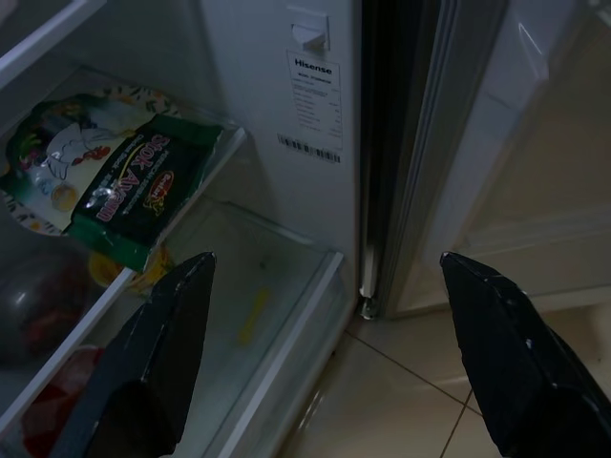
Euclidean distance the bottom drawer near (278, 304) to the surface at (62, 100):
40.9cm.
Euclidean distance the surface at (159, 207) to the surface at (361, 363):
59.2cm.
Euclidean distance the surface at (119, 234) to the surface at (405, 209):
30.6cm.
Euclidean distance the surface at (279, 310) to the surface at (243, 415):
16.4cm.
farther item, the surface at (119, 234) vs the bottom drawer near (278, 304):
The bottom drawer near (278, 304).
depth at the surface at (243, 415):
52.7cm.
